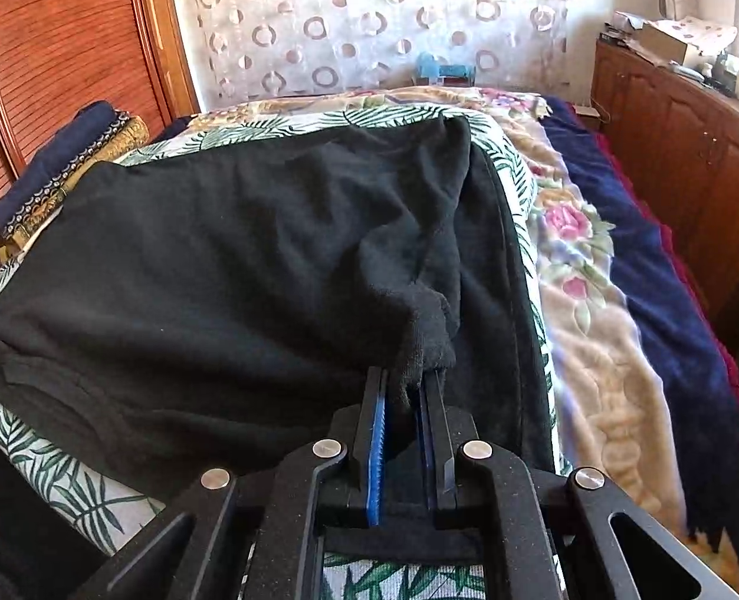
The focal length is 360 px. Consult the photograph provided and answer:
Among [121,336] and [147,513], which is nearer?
[147,513]

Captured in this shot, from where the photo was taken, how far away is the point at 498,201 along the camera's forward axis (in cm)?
21.0

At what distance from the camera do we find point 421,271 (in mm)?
170

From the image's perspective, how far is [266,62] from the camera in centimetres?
173.0

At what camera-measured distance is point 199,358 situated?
0.152 metres

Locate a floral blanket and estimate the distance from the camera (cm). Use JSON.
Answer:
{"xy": [590, 286], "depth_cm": 50.6}

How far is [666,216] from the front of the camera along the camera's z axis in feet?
3.325

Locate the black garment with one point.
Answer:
(424, 333)

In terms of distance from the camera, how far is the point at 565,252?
1.843ft

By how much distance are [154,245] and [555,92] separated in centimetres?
200.4

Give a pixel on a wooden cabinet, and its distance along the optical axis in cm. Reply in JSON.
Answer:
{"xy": [719, 192], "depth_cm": 69.0}

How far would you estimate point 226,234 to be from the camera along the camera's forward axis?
0.694ft

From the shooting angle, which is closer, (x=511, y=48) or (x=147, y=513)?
(x=147, y=513)

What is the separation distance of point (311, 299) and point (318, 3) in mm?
1998

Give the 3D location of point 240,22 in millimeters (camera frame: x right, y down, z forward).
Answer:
(-763, -1515, 1543)

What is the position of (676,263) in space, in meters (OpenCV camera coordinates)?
(0.555, -0.064, 0.507)

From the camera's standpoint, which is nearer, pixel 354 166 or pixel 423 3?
pixel 354 166

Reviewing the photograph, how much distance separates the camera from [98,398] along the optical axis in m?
0.141

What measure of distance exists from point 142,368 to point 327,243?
0.382ft

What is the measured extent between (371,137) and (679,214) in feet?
4.098
